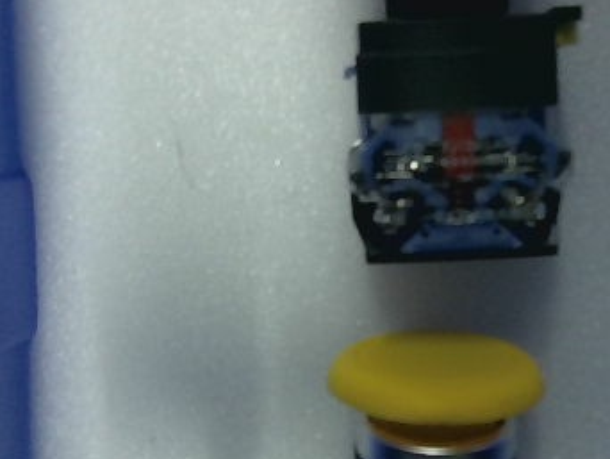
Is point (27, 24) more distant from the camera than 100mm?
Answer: Yes
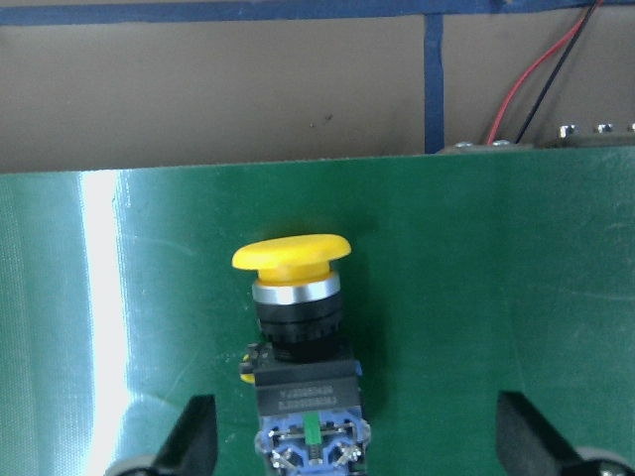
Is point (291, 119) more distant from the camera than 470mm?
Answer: No
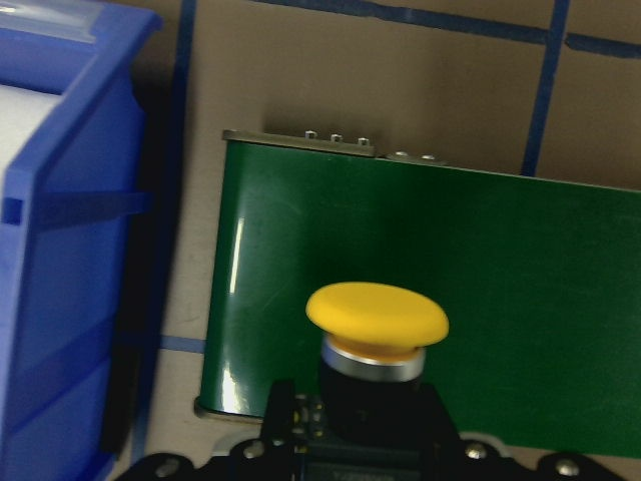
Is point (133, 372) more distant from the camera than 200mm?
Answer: Yes
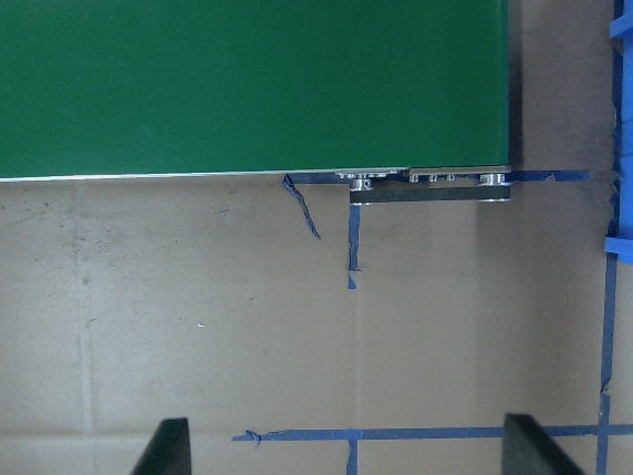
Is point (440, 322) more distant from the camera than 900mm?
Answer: No
